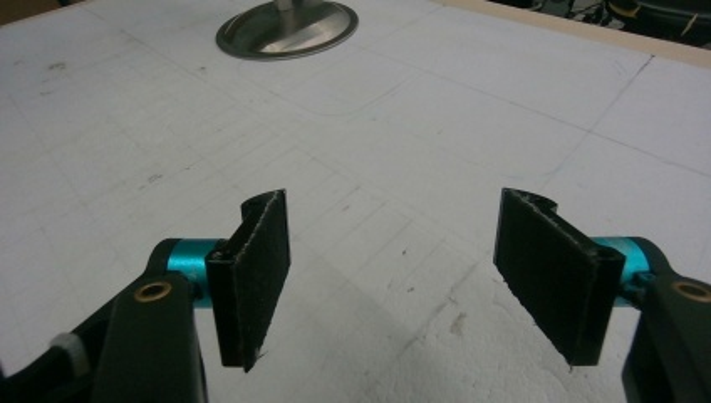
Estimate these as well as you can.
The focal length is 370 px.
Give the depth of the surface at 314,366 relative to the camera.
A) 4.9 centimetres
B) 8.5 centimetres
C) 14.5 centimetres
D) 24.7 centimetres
C)
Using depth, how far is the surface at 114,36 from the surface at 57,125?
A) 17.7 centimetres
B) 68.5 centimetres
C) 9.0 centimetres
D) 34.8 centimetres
A)
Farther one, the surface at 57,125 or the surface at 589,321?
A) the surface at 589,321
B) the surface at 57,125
B)
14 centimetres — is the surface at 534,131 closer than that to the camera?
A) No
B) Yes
A)
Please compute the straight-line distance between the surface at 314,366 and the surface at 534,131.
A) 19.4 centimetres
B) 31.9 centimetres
A)
